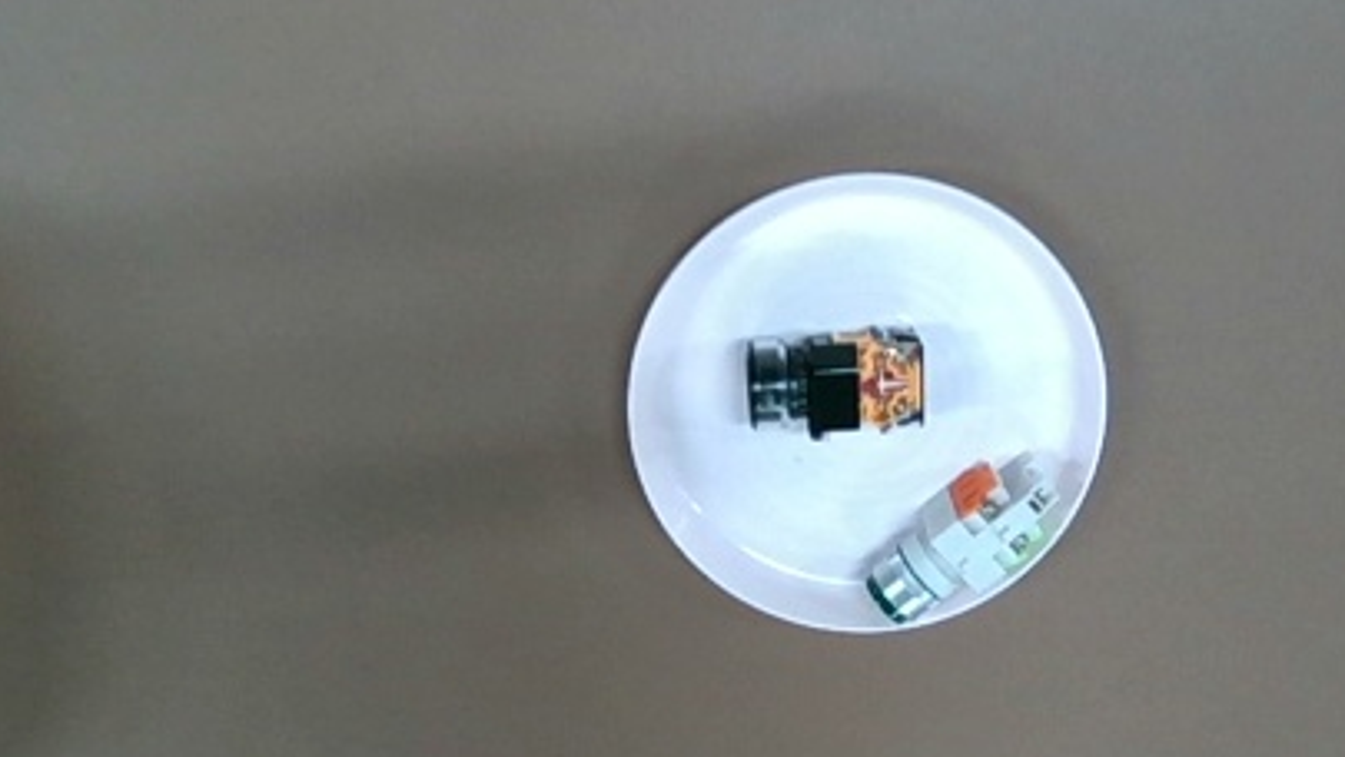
1. Looking at this photo, what's the depth of the pale round plate?
52.9 cm.
2. Set the gripper width for the pale round plate: how wide is it?
I'd put it at 18.8 cm.
